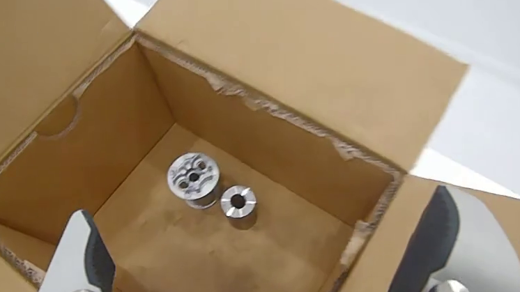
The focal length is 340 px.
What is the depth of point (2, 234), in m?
0.292
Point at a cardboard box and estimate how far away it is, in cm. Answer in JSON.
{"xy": [21, 99], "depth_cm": 29.3}
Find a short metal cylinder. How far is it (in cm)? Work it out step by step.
Position in the image: (238, 203)
Edge pixels: (221, 207), (256, 207)
Apparent size = 256 - 221 = 35 px
Real size ~ 4.0 cm
Depth = focal length * real size / apparent size = 340 * 4.0 / 35 = 38.9 cm
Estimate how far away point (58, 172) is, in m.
0.349
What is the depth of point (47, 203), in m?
0.358
